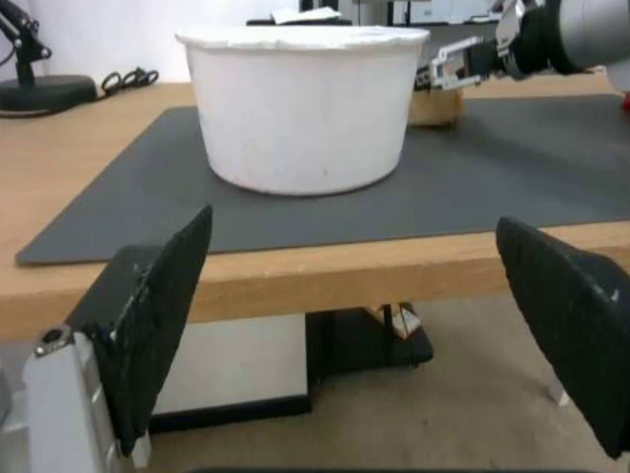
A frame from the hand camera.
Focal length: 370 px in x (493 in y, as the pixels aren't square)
Q1. The spot at pixel (475, 233) closer than the spot at pixel (55, 185)? Yes or no?
A1. yes

Q2. depth of the spot at pixel (147, 79)
Reply in plain English.
A2. Seen from the camera, the spot at pixel (147, 79) lies at a depth of 769mm.

Q3. The spot at pixel (242, 182) — depth? Reply in plain English.
A3. The estimated depth of the spot at pixel (242, 182) from the camera is 312mm.

Q4. At what distance from the camera does the spot at pixel (291, 145) appear? Reply in plain English.
A4. Relative to the camera, the spot at pixel (291, 145) sits at a depth of 283mm.

